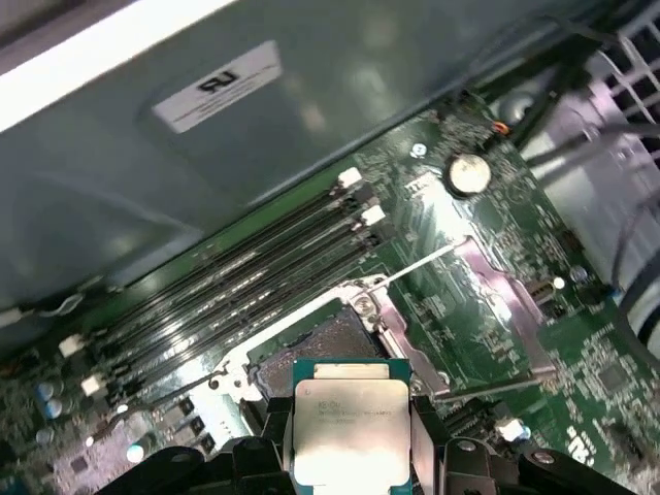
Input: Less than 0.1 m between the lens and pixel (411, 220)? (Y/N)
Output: N
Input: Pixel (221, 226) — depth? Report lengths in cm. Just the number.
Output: 19.9
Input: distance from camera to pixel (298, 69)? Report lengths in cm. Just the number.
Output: 10.7
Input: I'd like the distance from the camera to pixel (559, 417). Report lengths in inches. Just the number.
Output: 7.8
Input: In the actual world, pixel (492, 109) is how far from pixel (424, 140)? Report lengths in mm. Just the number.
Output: 52
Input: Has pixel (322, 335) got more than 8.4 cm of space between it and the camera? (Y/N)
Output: Y
